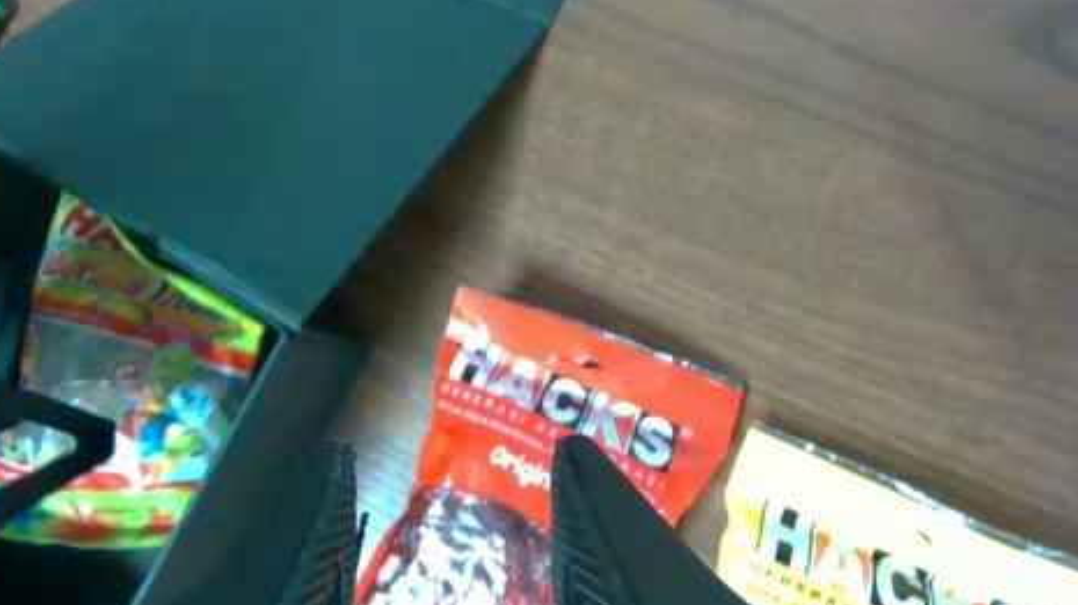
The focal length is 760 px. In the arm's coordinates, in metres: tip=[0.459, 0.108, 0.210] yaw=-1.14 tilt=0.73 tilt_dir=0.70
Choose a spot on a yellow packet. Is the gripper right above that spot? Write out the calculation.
Yellow packet: at (858, 562)
Spot straight below the gripper: (573, 449)
Gap right in the picture: about 0.095 m
Gap up in the picture: about -0.035 m
Picture right, in the arm's axes = (cos(yaw), sin(yaw)) = (cos(-1.14), sin(-1.14)) = (0.418, -0.909)
Picture up, in the arm's axes = (-sin(yaw), cos(yaw)) = (0.909, 0.418)
Move = gap right * picture right + gap up * picture up = 0.095 * (0.418, -0.909) + (-0.035) * (0.909, 0.418) = (0.008, -0.101) m
Target = tip + move = (0.459, 0.108) + (0.008, -0.101) = (0.467, 0.007) m
Length of the move = sqrt(0.008^2 + (-0.101)^2) = 0.101 m
Lined up (within 0.02 m)? 0.101 >= 0.02, so no
